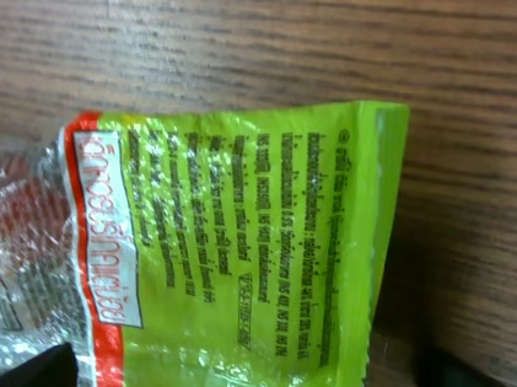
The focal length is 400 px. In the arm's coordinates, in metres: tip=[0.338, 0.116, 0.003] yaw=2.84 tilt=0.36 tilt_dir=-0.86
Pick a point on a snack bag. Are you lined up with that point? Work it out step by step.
Snack bag: at (167, 241)
Going straight down, the gripper lands at: (248, 365)
Gap right in the picture ≈ -0.019 m
Gap up in the picture ≈ 0.030 m
Picture right, in the arm's axes = (cos(yaw), sin(yaw)) = (cos(2.84), sin(2.84)) = (-0.955, 0.297)
Picture up, in the arm's axes = (-sin(yaw), cos(yaw)) = (-0.297, -0.955)
Move = gap right · picture right + gap up · picture up = -0.019 · (-0.955, 0.297) + 0.030 · (-0.297, -0.955) = (0.009, -0.034) m
Target = tip + move = (0.338, 0.116) + (0.009, -0.034) = (0.347, 0.082) m
Distance to move = √(0.009² + (-0.034)²) = 0.035 m
Lined up (within 0.02 m)? 0.035 ≥ 0.02, so no
